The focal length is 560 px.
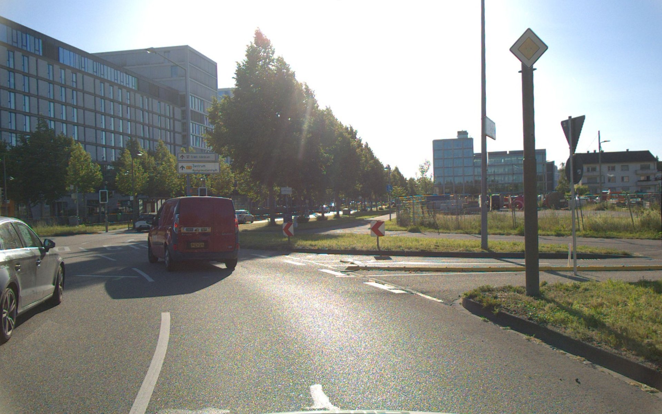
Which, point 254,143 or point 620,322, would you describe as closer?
point 620,322

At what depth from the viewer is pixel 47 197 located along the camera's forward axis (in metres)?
71.3

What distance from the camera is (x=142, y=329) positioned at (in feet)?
23.1

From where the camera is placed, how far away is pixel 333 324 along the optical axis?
7.35 m

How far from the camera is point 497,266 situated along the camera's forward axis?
13937 mm

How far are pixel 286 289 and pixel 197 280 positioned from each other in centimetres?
263

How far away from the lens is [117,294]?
9.99 meters

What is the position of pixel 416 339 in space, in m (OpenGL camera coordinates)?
(0.95, -1.54, -6.62)

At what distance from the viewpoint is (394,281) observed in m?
11.6

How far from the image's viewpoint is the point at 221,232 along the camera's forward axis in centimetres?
1330

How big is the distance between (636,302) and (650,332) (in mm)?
1669

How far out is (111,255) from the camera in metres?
20.0

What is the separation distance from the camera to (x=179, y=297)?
965 centimetres

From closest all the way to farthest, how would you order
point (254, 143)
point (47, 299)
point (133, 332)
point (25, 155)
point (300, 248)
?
point (133, 332) → point (47, 299) → point (300, 248) → point (254, 143) → point (25, 155)

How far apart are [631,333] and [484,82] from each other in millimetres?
13039

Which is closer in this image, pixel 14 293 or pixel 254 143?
pixel 14 293

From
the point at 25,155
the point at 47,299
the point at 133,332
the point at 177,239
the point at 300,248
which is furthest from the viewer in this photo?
the point at 25,155

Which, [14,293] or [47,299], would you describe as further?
[47,299]

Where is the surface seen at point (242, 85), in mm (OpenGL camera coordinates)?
(-7234, 8701, -42965)

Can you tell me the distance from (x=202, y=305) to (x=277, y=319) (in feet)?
5.57

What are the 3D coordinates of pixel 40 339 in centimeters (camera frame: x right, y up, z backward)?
(-351, -154, -661)

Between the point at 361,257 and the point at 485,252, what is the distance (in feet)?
12.5

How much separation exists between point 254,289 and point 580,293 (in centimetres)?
566
